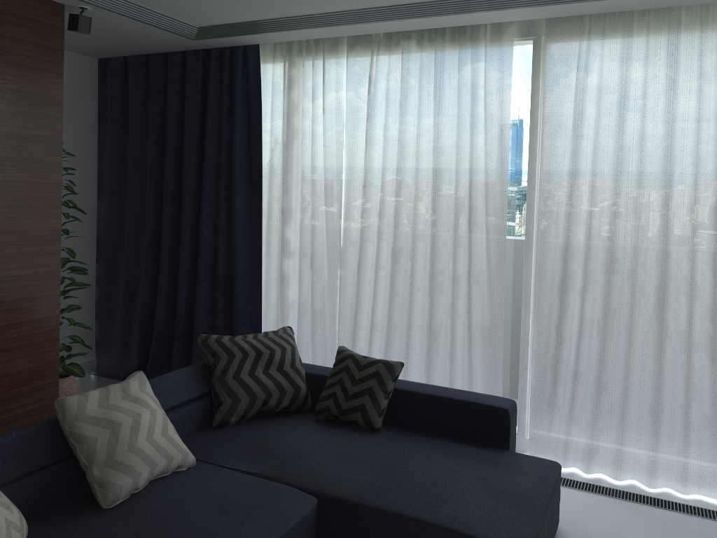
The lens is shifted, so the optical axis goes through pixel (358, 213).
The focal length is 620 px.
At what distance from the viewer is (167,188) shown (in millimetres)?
4670

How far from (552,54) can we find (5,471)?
327 centimetres

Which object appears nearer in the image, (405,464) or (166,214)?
(405,464)

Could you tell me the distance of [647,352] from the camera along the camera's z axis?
3.35 meters

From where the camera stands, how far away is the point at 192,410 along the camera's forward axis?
3.12 metres

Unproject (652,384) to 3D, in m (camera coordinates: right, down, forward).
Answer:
(1.57, 0.92, 3.31)

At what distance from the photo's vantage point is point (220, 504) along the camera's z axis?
2.40 meters

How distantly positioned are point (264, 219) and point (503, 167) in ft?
5.76

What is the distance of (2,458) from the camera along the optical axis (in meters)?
2.24

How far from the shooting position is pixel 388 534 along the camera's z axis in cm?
242

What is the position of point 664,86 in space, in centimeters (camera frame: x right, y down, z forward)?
(161, -67, 325)

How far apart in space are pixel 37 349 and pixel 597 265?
316 cm

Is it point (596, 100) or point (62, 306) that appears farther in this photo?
point (62, 306)

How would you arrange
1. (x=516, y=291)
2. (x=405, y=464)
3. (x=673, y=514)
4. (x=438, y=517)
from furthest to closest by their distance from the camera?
(x=516, y=291) → (x=673, y=514) → (x=405, y=464) → (x=438, y=517)

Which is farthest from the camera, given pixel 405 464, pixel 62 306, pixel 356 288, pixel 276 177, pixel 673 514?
pixel 62 306

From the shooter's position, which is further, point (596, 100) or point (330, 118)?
point (330, 118)

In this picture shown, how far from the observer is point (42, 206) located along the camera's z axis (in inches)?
135

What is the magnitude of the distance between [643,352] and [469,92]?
5.87ft

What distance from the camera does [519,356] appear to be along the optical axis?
12.4 ft

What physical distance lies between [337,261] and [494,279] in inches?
42.0

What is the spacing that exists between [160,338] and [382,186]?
7.03 feet

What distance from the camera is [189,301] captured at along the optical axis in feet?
15.3

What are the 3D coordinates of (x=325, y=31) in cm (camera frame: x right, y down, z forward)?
(-21, -115, 392)
